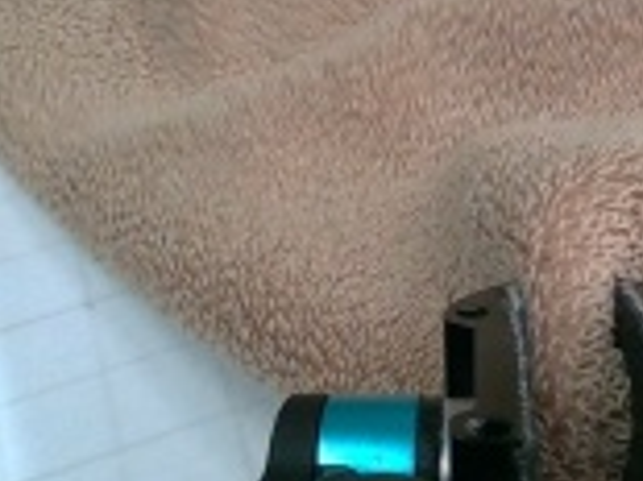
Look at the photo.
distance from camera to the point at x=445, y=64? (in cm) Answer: 18.6
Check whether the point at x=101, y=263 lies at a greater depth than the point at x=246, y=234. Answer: yes
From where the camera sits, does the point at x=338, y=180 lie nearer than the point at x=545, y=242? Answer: no
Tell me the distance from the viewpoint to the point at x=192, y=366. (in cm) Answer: 19.9
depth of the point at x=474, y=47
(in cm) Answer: 18.5
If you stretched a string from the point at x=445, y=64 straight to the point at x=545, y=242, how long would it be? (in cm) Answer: 6.9
